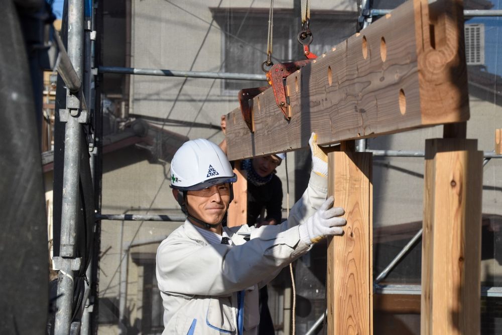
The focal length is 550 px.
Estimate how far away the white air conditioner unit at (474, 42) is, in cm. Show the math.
Edges: (474, 23), (474, 65)
Actual span ≈ 34.4 cm
Apparent span = 65 - 23 = 42 px
Distance = focal length × actual span / apparent span = 550 × 34.4 / 42 = 450.5 cm
